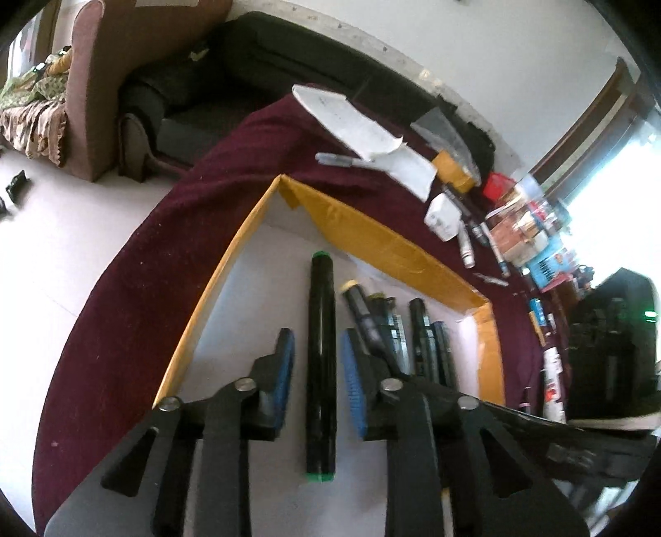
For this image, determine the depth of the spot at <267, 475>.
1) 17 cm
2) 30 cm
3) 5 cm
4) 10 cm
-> 4
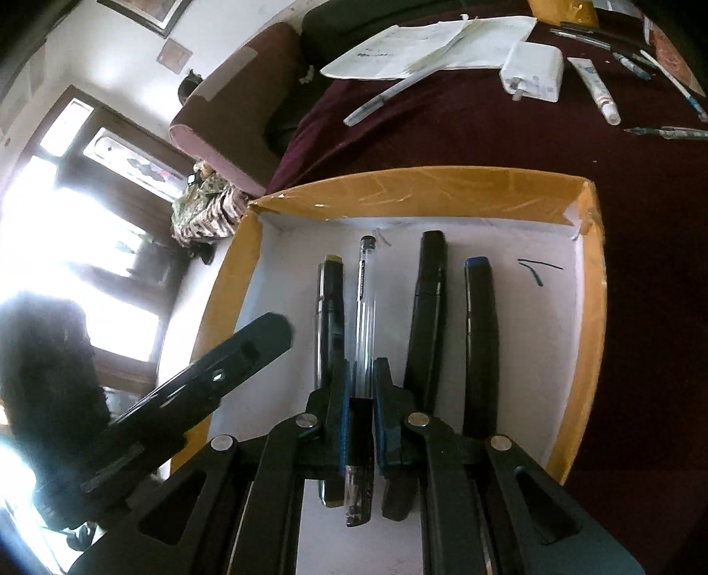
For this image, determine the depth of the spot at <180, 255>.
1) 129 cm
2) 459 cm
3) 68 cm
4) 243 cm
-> 4
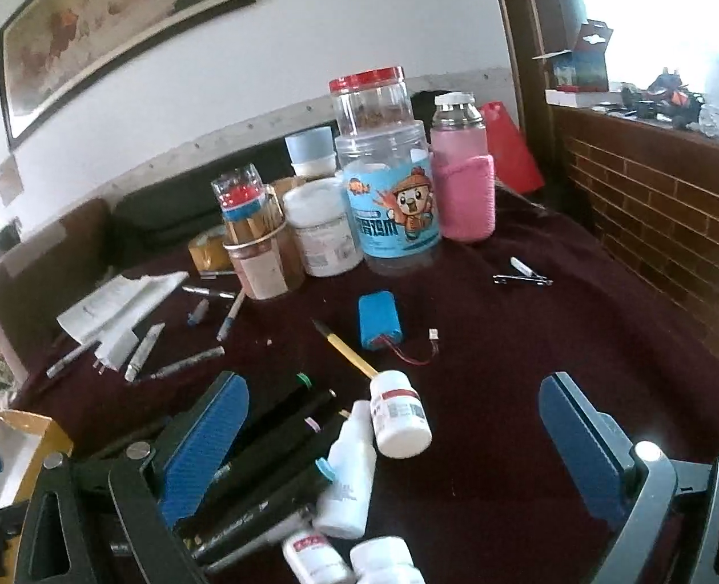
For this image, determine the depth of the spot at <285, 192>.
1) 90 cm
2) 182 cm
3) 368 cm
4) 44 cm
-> 4
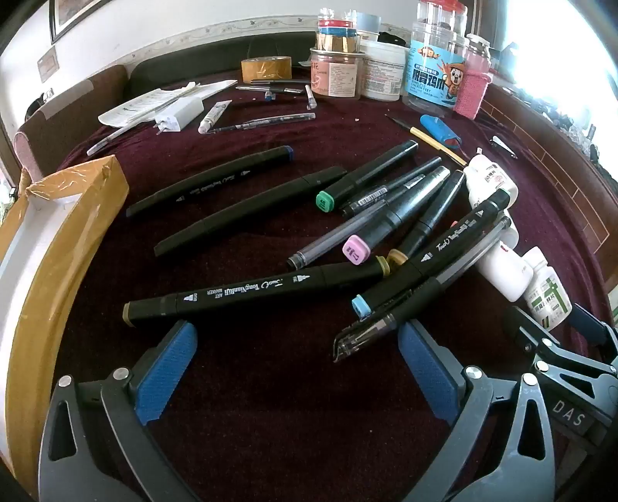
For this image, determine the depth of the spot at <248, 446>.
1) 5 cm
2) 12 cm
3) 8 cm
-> 3
